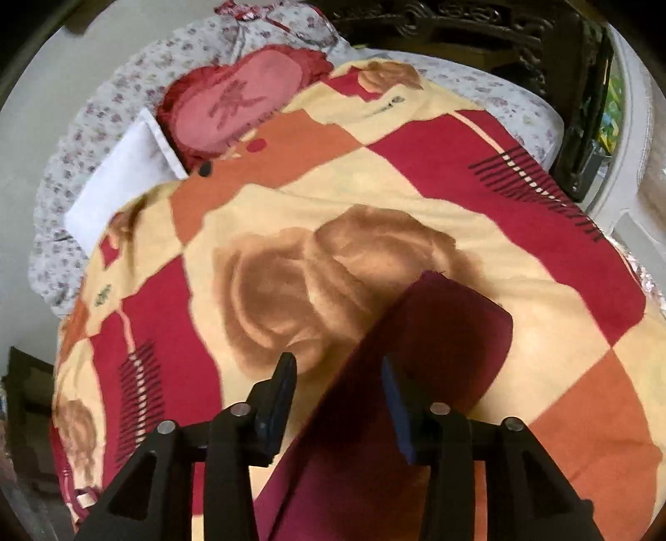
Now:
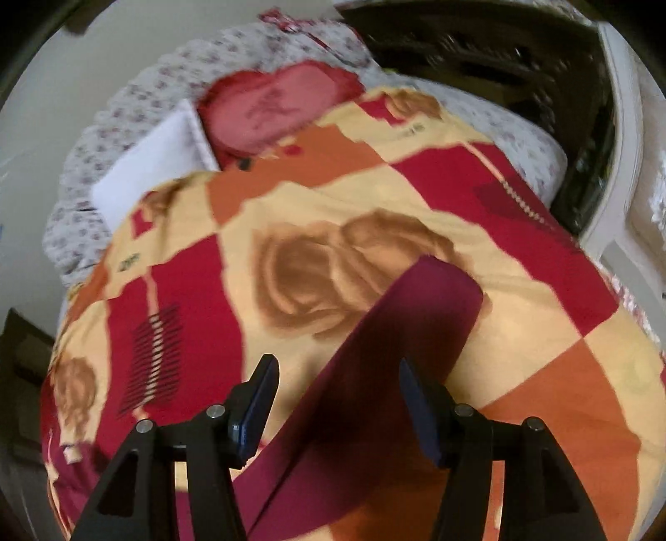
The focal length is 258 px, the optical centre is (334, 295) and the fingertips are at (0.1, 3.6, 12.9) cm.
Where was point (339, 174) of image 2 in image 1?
[308, 167]
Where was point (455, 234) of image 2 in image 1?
[454, 227]
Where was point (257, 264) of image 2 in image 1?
[223, 290]
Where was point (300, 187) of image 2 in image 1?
[265, 189]
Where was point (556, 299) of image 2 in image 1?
[581, 302]
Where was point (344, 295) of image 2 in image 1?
[326, 320]
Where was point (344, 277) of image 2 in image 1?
[324, 297]
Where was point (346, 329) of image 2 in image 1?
[333, 366]
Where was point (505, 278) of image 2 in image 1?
[521, 281]
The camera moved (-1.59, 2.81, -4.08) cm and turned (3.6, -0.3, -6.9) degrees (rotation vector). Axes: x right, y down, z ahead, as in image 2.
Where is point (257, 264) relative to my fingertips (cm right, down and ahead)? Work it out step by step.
Match in image 1: (223, 290)
Lens distortion: too large to triangulate
Depth ≈ 24.7 cm
Right of the camera ≈ -7.6 cm
Down from the camera ≈ -3.0 cm
Offset = (right, down, depth) - fingertips = (-7.6, -3.0, 24.7) - (0.1, 3.6, 12.9) = (-7.7, -6.6, 11.8) cm
Would the fingertips close on that exact spot? no
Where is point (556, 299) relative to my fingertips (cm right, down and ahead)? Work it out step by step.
Match in image 1: (581, 302)
Lens distortion: too large to triangulate
Depth ≈ 15.1 cm
Right of the camera ≈ 17.9 cm
Down from the camera ≈ 0.3 cm
Offset = (right, down, depth) - fingertips = (17.9, 0.3, 15.1) - (0.1, 3.6, 12.9) = (17.8, -3.3, 2.2) cm
Would the fingertips close on that exact spot? no
